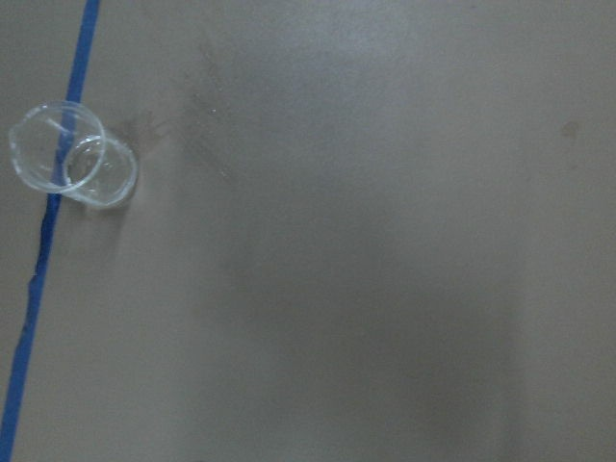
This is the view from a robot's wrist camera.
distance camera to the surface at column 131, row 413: 27.9 centimeters
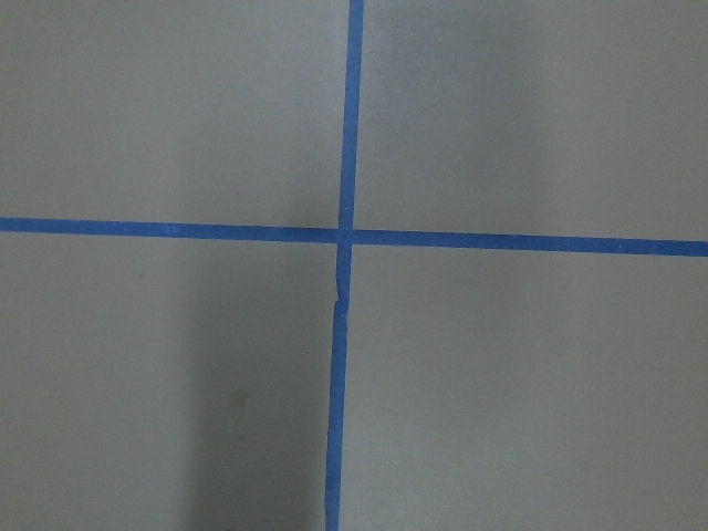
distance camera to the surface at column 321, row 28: 35.8 centimeters
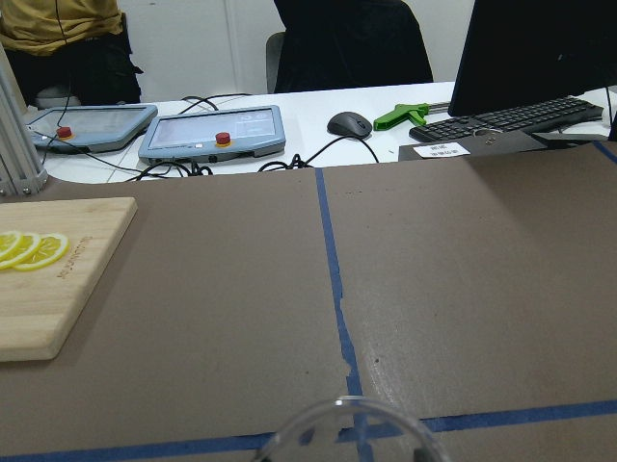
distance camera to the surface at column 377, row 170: 61.1 centimeters
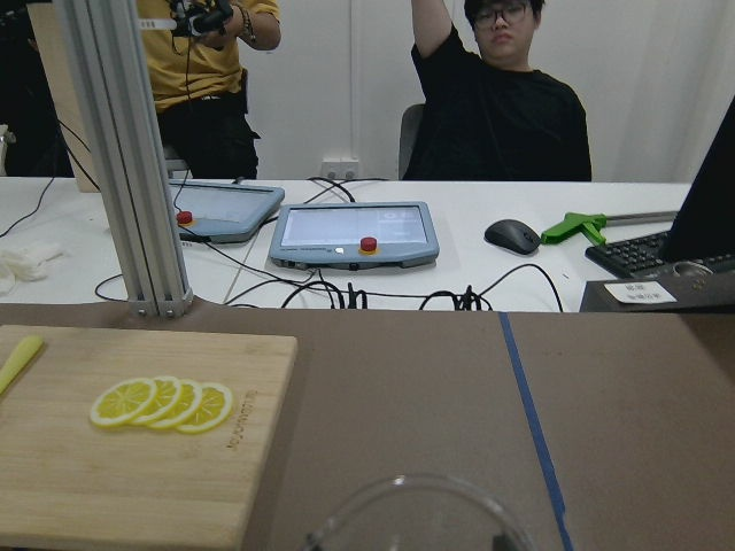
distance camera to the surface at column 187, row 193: 112.6 centimeters
